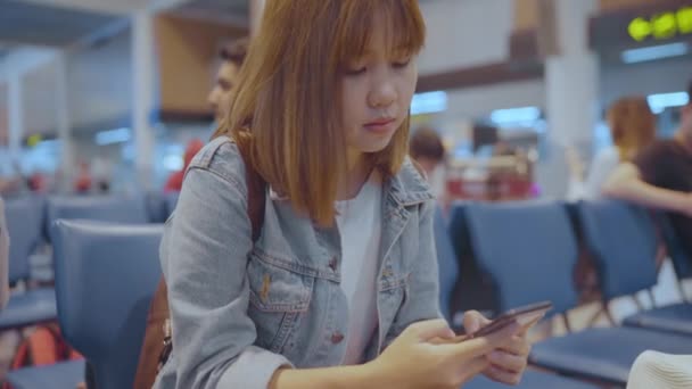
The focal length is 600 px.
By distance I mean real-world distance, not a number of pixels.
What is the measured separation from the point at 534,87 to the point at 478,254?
30.7ft

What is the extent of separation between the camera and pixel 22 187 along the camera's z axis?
9070 mm

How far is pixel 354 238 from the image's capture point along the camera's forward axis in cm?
102

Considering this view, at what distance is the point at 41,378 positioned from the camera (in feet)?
5.15

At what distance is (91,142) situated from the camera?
45.9ft

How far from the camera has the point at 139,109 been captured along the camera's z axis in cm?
994

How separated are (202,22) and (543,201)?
9.15 meters

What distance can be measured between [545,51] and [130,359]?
13.9 feet

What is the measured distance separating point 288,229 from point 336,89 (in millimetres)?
228

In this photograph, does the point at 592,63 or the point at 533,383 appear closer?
the point at 533,383

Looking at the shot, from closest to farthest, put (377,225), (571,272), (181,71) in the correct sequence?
(377,225), (571,272), (181,71)

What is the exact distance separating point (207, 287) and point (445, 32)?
933 centimetres

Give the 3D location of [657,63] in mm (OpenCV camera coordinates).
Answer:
(4775, -2016, 9172)

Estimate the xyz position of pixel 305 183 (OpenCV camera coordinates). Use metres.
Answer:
(-0.06, -0.02, 0.89)

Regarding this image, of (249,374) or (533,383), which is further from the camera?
(533,383)

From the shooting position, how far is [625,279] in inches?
93.6

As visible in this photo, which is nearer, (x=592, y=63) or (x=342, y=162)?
(x=342, y=162)

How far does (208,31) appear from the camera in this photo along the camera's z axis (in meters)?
10.4

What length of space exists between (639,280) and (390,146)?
1804 millimetres

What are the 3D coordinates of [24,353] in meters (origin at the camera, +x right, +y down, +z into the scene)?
(-1.06, 0.53, 1.98)

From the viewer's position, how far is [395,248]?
3.46 ft

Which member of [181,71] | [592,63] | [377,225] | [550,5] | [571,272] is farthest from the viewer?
[181,71]

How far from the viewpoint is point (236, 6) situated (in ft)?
32.2
